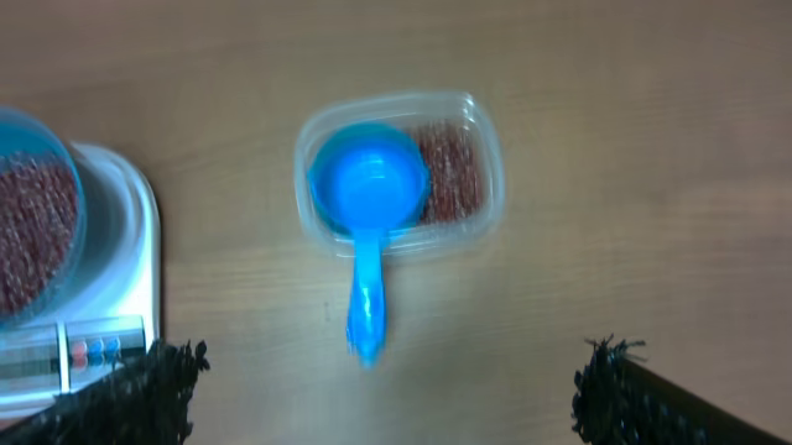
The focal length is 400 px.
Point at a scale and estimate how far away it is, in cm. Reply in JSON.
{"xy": [62, 350], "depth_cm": 34.1}
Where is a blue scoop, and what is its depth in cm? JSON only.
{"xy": [366, 173], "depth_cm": 35.0}
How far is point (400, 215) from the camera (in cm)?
30.5
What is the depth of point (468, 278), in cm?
36.5
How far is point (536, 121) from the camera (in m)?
0.39
